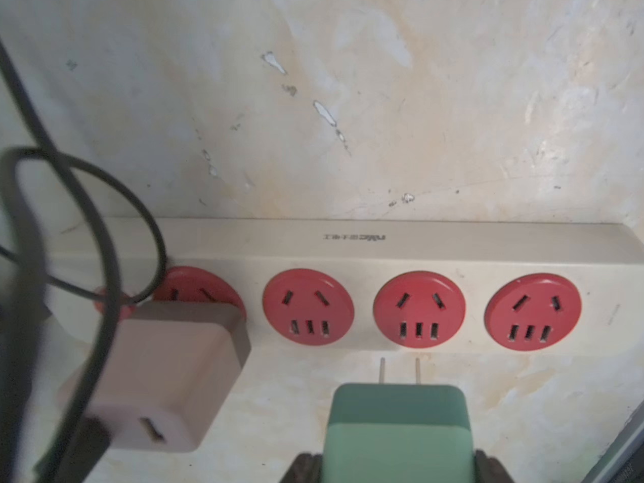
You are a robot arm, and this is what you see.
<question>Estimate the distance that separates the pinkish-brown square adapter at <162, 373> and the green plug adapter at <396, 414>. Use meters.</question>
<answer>0.072 m</answer>
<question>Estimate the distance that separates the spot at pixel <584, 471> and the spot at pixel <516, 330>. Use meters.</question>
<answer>0.193 m</answer>
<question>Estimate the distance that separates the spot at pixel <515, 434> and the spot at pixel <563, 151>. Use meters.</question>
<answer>0.179 m</answer>
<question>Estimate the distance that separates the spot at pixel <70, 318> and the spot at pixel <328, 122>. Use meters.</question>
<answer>0.134 m</answer>
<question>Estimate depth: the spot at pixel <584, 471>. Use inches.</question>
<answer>8.2 in</answer>
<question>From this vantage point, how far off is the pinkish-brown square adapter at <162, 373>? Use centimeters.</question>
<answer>11.1 cm</answer>
